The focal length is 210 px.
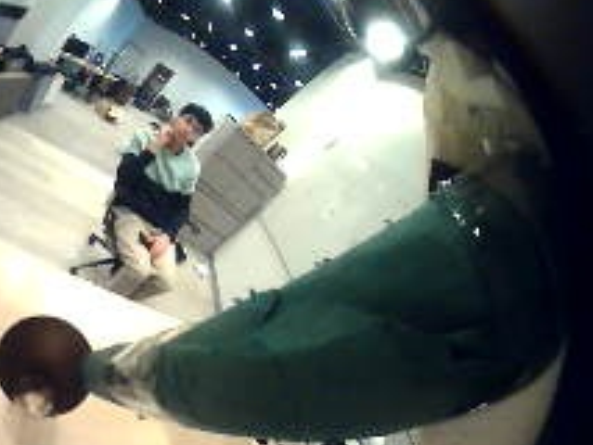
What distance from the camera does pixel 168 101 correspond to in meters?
5.017

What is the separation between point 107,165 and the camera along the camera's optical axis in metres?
1.875

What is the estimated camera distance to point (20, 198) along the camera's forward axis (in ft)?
1.979

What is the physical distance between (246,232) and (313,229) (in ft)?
2.675

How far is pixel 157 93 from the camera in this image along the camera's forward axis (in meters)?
4.732

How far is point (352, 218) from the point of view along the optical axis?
1.745 metres

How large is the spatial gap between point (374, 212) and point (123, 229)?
1.657m

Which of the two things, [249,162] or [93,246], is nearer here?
[93,246]

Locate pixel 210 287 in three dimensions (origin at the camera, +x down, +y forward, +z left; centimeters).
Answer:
(69.4, 204.5, 89.0)

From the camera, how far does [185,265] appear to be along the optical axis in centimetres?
189.3

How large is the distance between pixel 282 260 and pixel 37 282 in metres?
1.719

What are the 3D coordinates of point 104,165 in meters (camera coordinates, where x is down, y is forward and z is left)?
(-0.884, 1.817, 2.136)

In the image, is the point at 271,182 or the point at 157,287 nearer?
the point at 157,287

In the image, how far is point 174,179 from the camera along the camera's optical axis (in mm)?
1038

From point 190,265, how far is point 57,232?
4.570 ft

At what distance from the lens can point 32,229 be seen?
59.5cm

